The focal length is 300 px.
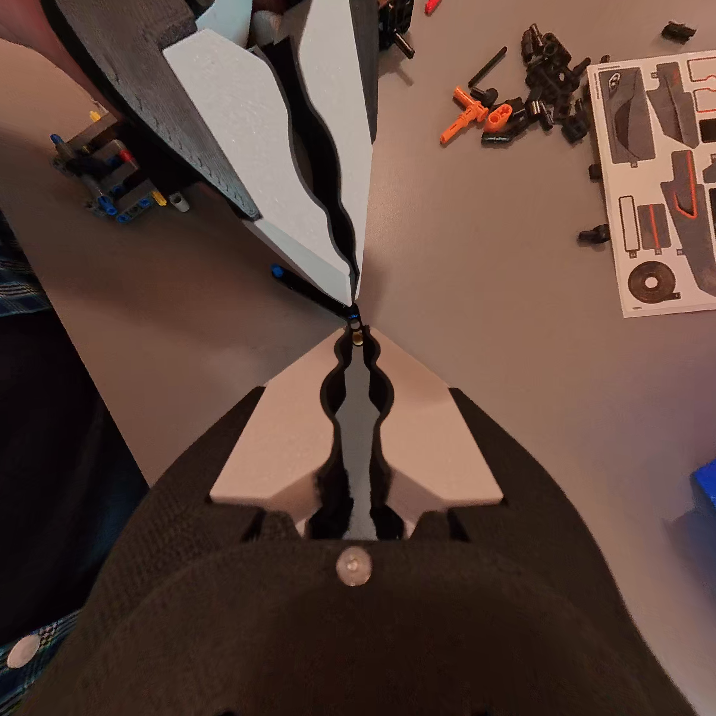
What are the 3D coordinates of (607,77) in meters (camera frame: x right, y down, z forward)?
(0.146, -0.165, 0.176)

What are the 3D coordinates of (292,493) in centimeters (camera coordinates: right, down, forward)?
(-1.4, 2.9, 6.5)

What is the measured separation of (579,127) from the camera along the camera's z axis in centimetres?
17.7

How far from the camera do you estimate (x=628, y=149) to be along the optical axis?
173mm

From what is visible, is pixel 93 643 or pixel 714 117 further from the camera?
pixel 714 117

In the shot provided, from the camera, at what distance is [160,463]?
16.8 cm

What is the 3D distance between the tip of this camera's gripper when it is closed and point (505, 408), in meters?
0.09

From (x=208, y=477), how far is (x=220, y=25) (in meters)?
0.13

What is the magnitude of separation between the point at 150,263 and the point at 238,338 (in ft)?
0.23

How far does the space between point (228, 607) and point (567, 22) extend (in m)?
0.32

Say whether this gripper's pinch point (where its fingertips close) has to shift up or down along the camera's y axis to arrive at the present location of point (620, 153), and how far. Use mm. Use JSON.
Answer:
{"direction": "up", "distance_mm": 103}

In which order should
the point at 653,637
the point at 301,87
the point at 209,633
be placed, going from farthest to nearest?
the point at 653,637 → the point at 301,87 → the point at 209,633

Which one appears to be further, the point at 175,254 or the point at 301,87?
the point at 175,254

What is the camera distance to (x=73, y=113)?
0.627 ft

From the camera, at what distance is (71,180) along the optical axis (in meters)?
0.19

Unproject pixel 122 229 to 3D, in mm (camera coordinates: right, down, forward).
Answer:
(-144, -78, 183)

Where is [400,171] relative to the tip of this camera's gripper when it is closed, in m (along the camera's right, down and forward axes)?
(0.025, -0.098, 0.029)

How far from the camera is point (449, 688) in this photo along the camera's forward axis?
0.04m

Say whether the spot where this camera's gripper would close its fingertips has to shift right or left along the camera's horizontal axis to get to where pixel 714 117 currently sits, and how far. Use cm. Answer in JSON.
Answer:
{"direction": "right", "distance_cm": 20.4}

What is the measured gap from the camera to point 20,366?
0.16 metres

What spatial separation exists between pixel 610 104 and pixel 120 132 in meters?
0.29

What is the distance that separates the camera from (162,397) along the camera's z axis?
0.565 ft

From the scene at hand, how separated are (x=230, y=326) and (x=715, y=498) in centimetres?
26.7

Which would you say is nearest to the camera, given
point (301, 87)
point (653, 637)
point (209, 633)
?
point (209, 633)

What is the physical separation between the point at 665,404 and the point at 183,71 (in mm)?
246

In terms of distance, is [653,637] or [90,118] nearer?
[653,637]

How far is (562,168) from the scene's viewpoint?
0.18 m
